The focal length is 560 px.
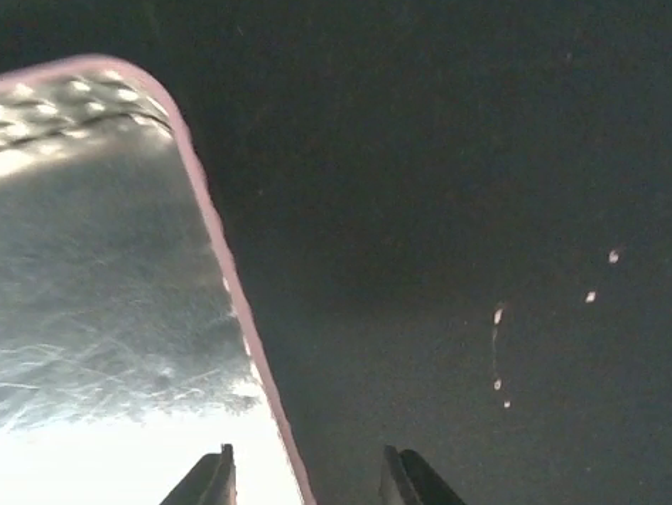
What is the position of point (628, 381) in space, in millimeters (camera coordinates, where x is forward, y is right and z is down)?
(177, 91, 41)

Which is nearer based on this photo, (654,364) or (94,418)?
(94,418)

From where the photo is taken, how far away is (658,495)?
18.2 cm

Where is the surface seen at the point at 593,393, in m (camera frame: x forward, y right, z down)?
(0.175, 0.079, 0.044)

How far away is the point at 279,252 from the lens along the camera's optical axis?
5.92 inches

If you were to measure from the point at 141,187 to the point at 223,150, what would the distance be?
23 millimetres

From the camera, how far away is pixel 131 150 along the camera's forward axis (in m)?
0.140

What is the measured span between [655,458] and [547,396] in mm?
45

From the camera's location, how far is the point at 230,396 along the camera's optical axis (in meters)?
0.148

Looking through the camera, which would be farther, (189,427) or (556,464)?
(556,464)

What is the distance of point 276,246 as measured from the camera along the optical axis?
15.0 cm

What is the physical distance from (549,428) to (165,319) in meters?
0.119

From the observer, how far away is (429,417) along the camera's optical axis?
162 millimetres

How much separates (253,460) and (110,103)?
100 millimetres

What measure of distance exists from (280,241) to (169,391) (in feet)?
0.165

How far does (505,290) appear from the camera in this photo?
166 mm

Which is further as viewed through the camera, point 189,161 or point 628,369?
point 628,369

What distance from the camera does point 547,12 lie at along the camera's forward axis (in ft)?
0.545

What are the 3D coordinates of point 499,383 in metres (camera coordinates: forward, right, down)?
(0.167, 0.048, 0.039)

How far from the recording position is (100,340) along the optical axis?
0.457ft

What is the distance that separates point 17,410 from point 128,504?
0.039 metres
